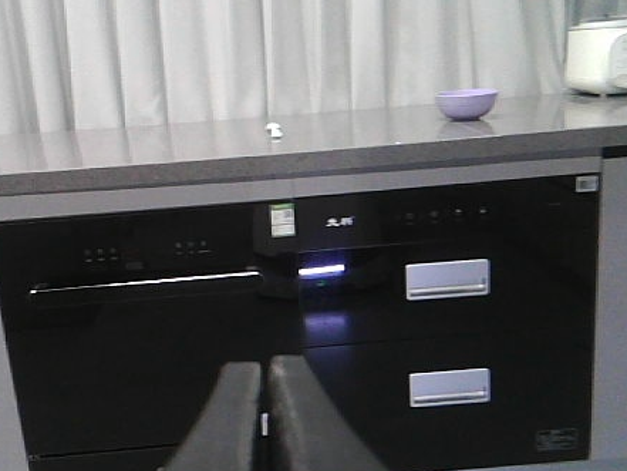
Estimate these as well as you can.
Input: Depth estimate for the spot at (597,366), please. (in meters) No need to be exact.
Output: Around 1.50 meters.
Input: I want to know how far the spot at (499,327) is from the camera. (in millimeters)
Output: Around 1458 millimeters.
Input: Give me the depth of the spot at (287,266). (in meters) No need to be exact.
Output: Around 1.37 meters.
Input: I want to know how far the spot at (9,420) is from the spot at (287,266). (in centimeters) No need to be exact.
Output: Around 64 centimeters.
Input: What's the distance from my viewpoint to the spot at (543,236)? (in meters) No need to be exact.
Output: Around 1.41 meters.
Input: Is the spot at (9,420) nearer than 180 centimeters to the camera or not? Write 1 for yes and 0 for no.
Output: 1
